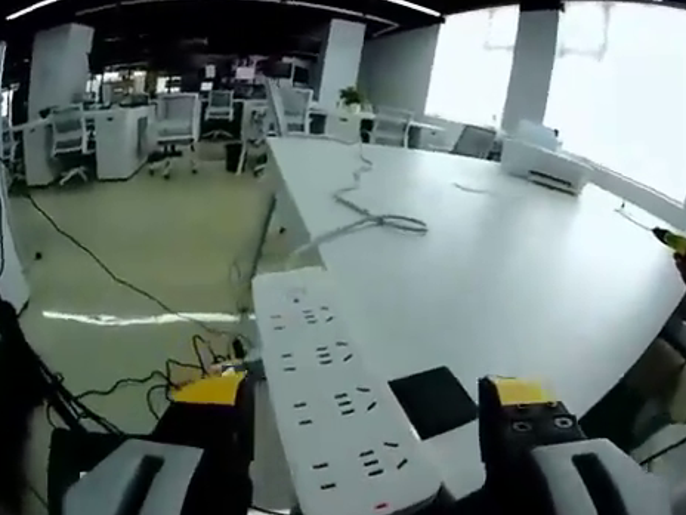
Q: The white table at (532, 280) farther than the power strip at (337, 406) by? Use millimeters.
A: 187 millimeters.
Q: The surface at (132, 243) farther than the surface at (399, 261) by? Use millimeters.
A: 1311 millimeters.
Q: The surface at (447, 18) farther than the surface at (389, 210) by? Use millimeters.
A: 3072 millimeters.
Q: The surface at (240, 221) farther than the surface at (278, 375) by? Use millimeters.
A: 2001 millimeters.
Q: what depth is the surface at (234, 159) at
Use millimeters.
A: 3318 millimeters.
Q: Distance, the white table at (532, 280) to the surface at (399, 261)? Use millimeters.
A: 185 millimeters.
